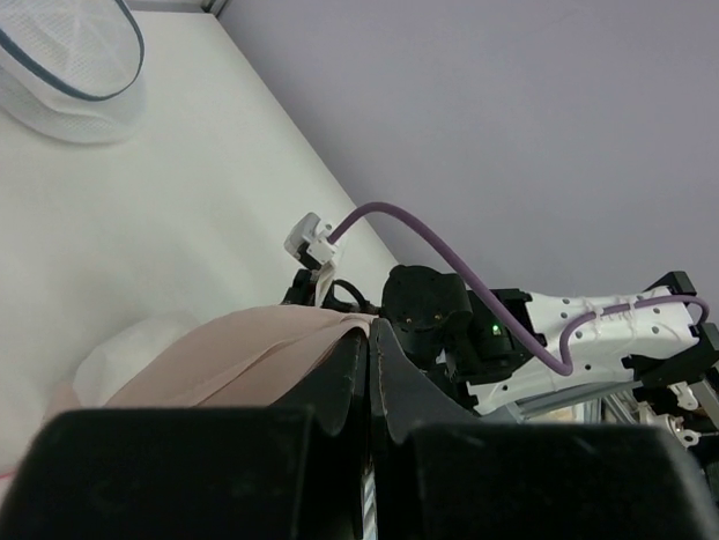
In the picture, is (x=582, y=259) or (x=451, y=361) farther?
(x=582, y=259)

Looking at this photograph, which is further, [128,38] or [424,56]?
[424,56]

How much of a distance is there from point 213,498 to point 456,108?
0.799 m

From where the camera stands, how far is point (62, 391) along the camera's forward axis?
414 mm

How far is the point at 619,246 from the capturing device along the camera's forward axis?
735 mm

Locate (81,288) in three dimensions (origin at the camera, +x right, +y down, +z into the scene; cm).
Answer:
(-28.8, 1.9, 46.7)

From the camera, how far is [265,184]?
72.9 centimetres

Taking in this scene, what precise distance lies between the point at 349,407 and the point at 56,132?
0.570 m

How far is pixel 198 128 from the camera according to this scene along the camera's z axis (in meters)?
0.682

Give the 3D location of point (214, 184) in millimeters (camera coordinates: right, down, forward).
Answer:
(-210, -124, 655)

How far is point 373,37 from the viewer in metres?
0.766

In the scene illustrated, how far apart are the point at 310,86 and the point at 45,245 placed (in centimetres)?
55.9

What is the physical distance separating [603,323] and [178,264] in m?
0.482

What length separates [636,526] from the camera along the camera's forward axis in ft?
0.094

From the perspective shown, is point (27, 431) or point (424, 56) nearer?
point (27, 431)

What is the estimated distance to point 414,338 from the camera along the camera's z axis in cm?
35.3

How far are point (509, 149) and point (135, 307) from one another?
1.984ft

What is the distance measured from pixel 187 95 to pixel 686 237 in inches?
31.56

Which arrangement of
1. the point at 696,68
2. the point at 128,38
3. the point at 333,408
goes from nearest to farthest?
the point at 333,408
the point at 128,38
the point at 696,68

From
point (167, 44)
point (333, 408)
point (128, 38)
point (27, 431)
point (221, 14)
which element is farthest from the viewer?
point (221, 14)

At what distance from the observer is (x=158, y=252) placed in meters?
0.546

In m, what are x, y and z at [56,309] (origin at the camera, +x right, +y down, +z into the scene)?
(-0.298, 0.039, 0.442)

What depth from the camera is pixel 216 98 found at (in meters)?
0.739
